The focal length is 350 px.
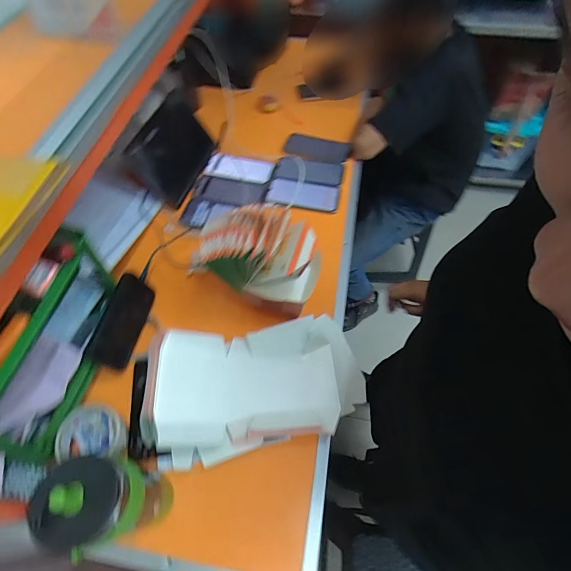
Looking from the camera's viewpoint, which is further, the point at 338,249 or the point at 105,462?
the point at 338,249

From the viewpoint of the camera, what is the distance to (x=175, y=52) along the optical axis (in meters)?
0.933

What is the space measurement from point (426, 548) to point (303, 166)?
80.6cm

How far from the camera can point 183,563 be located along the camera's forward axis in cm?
48.3

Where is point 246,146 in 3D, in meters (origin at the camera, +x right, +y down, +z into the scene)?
(-0.121, -0.431, 1.096)

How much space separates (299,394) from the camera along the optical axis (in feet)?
1.913

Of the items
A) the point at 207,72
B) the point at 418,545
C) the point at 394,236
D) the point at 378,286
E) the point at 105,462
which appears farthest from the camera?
the point at 378,286

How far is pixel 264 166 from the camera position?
0.893m

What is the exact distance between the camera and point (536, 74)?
1.681m

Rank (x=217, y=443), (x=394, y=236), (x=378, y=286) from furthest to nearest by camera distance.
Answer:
(x=378, y=286)
(x=394, y=236)
(x=217, y=443)

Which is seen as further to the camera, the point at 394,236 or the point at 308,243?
the point at 394,236

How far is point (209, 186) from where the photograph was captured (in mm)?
863

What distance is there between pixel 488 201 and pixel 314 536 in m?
2.083

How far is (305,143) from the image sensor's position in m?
0.957

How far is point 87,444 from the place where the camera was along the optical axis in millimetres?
540

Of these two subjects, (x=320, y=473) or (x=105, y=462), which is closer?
(x=105, y=462)

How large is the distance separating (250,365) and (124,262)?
1.209 ft

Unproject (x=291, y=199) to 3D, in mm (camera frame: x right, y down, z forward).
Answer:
(14, -204, 834)

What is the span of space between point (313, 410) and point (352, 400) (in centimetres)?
6.8

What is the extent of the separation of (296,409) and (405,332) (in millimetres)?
1181

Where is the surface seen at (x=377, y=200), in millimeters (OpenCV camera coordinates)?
(291, -269, 1113)

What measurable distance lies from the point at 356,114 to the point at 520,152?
1.331 m

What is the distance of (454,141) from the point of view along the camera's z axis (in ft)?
3.527
